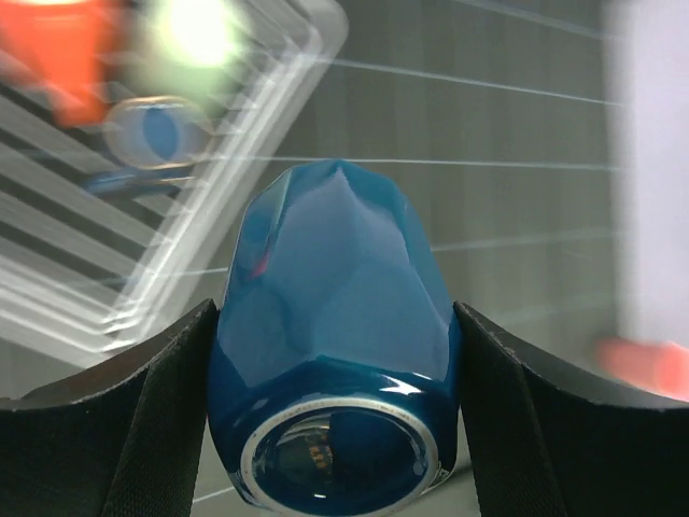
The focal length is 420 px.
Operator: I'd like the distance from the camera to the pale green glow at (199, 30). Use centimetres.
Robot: 27.6cm
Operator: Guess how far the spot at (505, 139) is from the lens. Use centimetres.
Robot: 59.4cm
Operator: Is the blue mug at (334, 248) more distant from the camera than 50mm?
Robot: Yes
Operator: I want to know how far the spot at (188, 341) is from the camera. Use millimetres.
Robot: 112mm
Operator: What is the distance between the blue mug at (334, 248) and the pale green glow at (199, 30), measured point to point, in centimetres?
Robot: 23.8cm
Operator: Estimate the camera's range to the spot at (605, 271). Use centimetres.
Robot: 71.2cm
